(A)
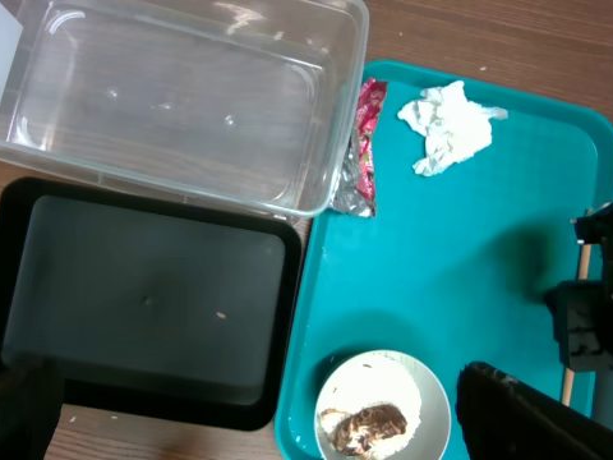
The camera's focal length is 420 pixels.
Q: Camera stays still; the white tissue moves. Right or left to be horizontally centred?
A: left
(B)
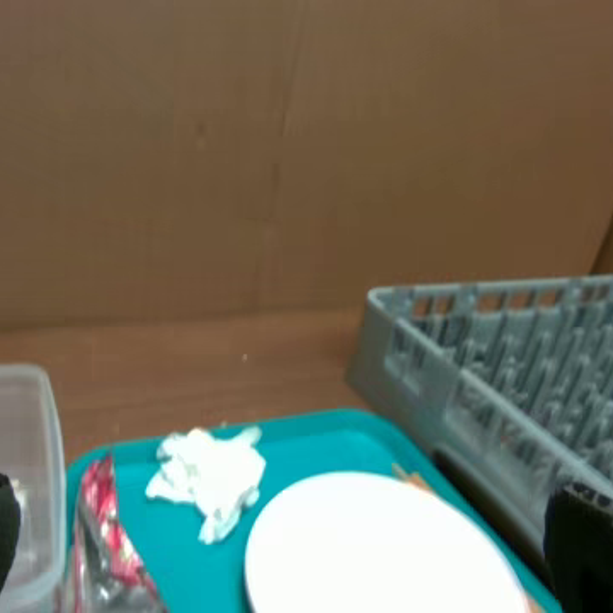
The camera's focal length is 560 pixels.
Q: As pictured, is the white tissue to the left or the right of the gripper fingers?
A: left
